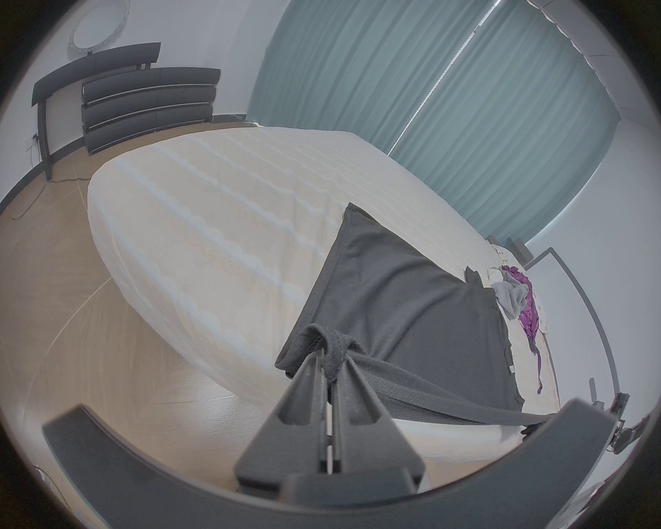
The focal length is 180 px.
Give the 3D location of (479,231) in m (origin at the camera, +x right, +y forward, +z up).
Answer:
(1.532, 1.481, 0.338)

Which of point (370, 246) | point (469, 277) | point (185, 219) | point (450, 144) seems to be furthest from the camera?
point (450, 144)

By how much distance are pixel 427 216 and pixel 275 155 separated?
55.4cm

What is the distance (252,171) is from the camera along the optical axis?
0.966 feet

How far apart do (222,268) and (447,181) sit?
71.85 inches

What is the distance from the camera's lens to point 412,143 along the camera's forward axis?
4.167 ft

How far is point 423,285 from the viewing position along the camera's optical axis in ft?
1.018

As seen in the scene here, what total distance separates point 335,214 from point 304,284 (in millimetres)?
167

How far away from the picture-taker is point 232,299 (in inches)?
6.32

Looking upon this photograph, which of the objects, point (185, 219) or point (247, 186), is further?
point (247, 186)

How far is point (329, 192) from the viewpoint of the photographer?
1.196 feet

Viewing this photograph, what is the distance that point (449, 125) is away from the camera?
106.8 centimetres

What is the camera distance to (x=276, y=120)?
1.559 metres

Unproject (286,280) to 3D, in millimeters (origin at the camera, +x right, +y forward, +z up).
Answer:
(-49, 197, -17)

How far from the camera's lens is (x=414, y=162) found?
1354 mm

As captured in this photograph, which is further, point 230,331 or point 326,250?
point 326,250

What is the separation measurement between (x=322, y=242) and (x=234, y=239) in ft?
0.396

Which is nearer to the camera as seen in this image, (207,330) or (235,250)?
(207,330)

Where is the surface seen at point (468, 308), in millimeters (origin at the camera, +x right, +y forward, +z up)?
(323, 346, -102)

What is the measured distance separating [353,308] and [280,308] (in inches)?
3.37

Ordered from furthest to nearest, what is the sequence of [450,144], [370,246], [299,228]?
1. [450,144]
2. [370,246]
3. [299,228]

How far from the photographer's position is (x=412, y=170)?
4.603 feet

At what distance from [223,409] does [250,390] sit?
1.149 ft
